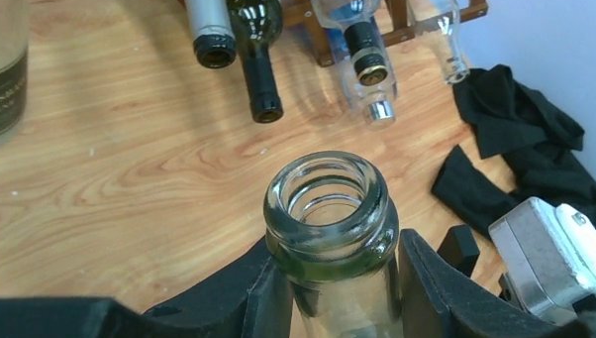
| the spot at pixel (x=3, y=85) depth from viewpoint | 29 cm |
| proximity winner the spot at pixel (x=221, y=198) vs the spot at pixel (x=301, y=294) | the spot at pixel (x=301, y=294) |
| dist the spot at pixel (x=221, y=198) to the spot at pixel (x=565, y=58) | 68 cm |
